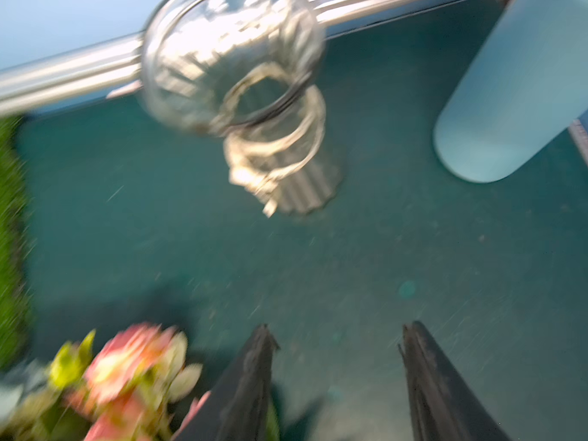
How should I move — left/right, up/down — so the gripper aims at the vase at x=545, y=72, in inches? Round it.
right 5 and up 3

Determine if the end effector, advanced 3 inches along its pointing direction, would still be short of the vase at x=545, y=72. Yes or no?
yes

